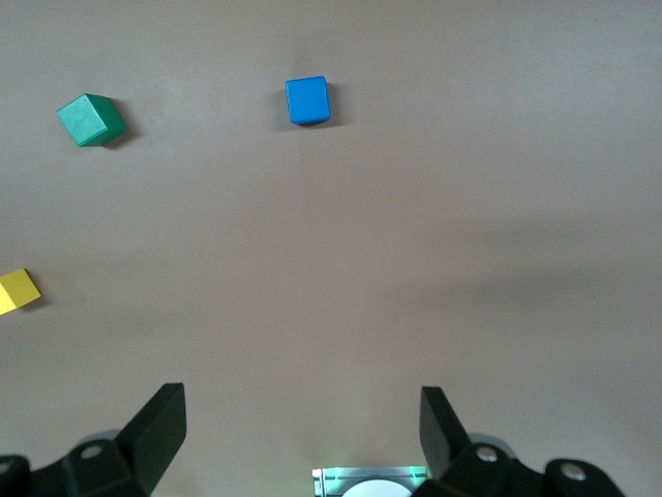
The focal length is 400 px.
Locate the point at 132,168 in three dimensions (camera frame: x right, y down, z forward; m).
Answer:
(-0.285, -0.116, 0.565)

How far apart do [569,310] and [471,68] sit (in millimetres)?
380

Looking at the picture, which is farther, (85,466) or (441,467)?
(441,467)

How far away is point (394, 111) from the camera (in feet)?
1.757

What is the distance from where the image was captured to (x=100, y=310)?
62.4 cm

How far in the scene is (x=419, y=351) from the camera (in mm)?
625

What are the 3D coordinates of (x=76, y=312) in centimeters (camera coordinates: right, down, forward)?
(-40.7, 9.8, 62.6)

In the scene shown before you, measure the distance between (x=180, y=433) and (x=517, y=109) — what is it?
21.65 inches

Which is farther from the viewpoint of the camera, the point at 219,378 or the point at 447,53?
the point at 219,378

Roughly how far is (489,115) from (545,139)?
0.276 ft

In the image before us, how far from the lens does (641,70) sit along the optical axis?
51.3 centimetres

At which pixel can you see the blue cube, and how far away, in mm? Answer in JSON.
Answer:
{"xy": [307, 99], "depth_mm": 481}

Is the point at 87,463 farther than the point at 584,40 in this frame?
No

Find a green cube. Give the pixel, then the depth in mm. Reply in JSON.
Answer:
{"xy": [92, 119], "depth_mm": 499}

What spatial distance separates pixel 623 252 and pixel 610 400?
0.812ft

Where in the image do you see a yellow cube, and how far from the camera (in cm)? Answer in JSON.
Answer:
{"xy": [18, 290], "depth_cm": 58.9}

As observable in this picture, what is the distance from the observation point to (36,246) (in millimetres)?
600

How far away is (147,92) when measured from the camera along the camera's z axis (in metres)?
0.538

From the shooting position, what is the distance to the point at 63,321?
631mm

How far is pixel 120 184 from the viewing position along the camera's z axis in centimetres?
57.2
